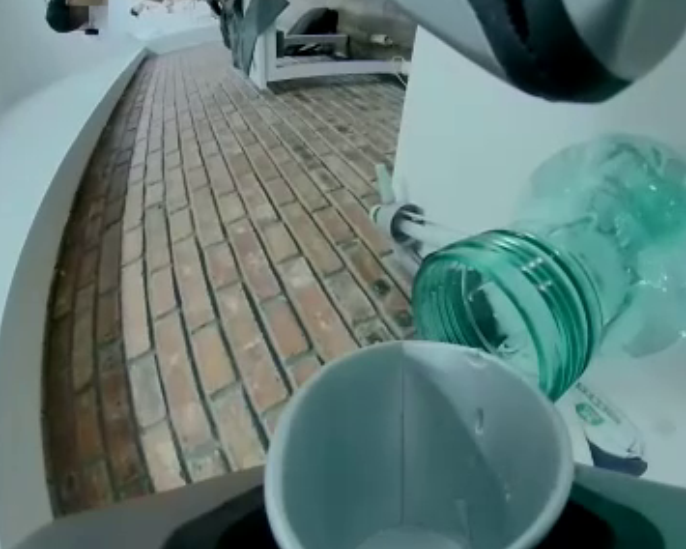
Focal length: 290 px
[request] How far is point 321,354 located from point 634,488 in millimetres? A rough figure will do.
[reply] 392 mm.
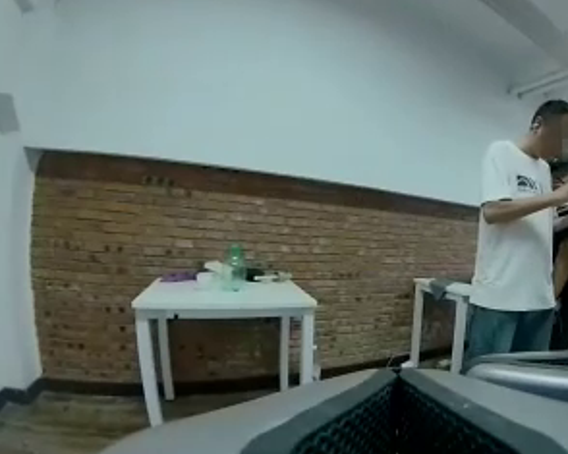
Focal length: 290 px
[request] How far is point 283,236 located from the white worktop located at 225,300 in millimetres? A rough figure will do.
[reply] 675 mm.
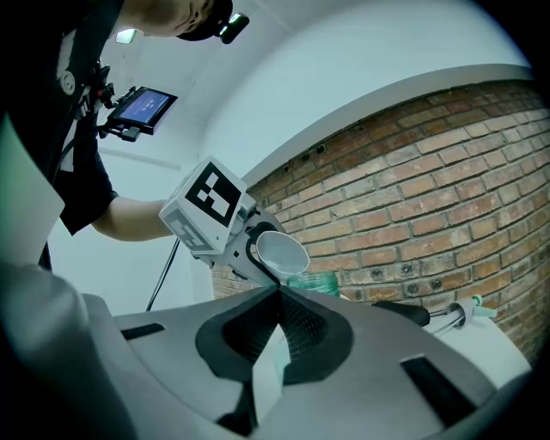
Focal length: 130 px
[request] How far is the jar located at 314,284 located from point 246,134 in millimetres? A rough figure will do.
[reply] 808 mm.
